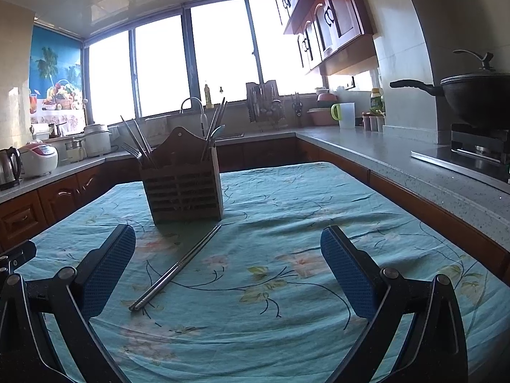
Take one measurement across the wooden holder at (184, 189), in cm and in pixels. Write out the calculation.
Real size ~ 18.9 cm
Opposite edges: (175, 128), (185, 220)
Size in the image = sqrt((185 - 175)**2 + (220 - 128)**2) = 93 px
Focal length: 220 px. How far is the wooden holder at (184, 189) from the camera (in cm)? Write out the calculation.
Distance from the camera = focal length * real size / size in the image = 220 * 18.9 / 93 = 44.7 cm
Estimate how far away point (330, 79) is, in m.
1.882
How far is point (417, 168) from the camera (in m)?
0.325
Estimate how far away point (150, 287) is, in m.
0.227
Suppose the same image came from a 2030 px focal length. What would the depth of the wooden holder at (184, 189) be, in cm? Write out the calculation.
Distance from the camera = focal length * real size / size in the image = 2030 * 18.9 / 93 = 412.5 cm
